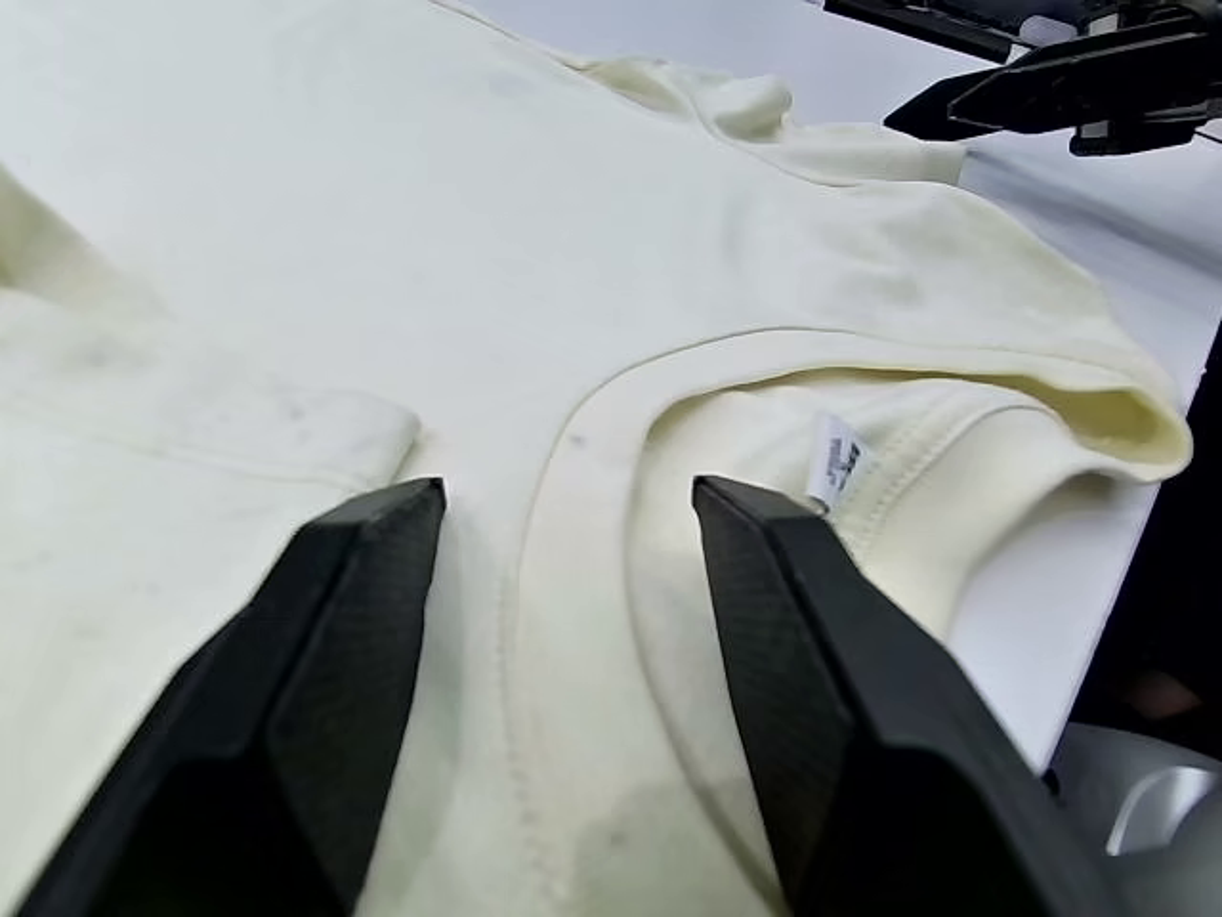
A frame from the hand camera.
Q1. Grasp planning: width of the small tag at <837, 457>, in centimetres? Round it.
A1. 1 cm

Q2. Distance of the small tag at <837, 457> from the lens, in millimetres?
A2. 118 mm

